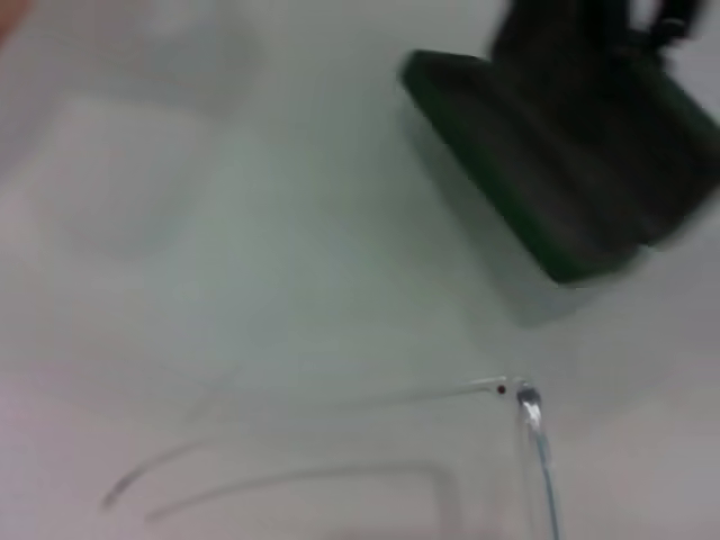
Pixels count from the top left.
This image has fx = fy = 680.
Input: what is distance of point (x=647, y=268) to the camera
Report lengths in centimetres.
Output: 46.2 centimetres
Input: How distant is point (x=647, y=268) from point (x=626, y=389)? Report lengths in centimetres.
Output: 9.2 centimetres
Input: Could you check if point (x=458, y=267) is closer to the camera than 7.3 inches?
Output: no
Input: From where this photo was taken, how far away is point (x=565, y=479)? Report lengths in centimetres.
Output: 37.9 centimetres
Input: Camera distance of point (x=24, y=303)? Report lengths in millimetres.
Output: 304 millimetres
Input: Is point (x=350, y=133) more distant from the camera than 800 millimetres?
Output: no
